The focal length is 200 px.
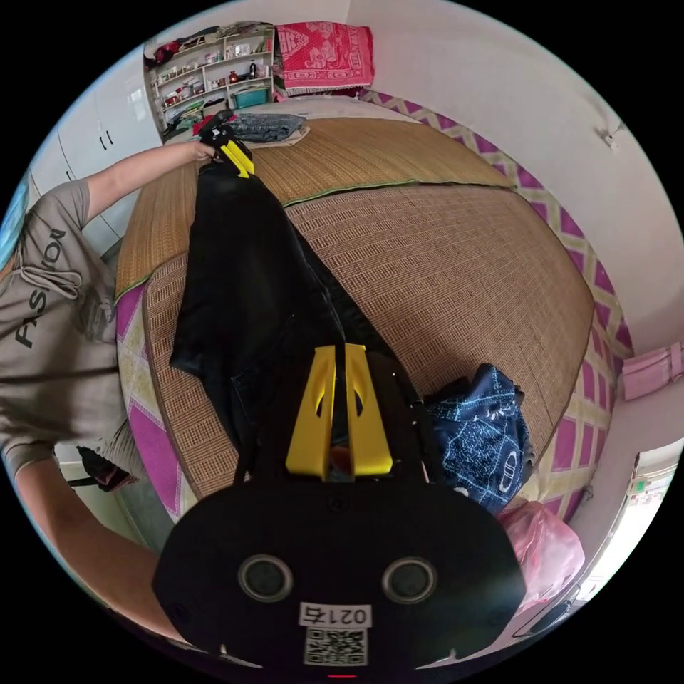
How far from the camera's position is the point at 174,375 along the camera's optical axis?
0.36 meters

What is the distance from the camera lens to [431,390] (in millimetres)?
409

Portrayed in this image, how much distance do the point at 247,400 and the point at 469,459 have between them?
1.488 ft

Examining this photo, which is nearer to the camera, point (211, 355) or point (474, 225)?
point (211, 355)

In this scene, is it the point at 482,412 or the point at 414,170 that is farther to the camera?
the point at 414,170

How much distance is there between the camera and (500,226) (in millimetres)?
670

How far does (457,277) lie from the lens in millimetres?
519

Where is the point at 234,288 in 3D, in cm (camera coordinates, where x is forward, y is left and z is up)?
(40.4, 24.8, 13.4)

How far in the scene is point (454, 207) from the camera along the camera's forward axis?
637 millimetres

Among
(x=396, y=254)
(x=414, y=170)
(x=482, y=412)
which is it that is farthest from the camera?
(x=414, y=170)

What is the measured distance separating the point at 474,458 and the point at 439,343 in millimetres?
265

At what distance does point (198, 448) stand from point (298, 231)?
0.57 meters

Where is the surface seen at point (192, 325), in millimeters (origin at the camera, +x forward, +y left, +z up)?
(373, 337, 51)

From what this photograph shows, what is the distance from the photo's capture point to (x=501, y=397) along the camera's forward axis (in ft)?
1.16

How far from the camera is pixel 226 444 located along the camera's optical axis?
34.8 cm

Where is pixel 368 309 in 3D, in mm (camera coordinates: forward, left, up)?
(440, -50, 87)

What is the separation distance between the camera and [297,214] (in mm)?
498

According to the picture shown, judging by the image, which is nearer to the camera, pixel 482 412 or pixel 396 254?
pixel 482 412

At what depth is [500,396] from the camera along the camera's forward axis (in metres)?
0.35

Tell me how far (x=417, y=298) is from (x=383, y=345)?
0.17 metres

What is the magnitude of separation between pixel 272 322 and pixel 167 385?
29.6 cm

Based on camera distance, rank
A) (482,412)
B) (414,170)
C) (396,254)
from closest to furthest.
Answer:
(482,412)
(396,254)
(414,170)

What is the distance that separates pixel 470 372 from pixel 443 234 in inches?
17.82
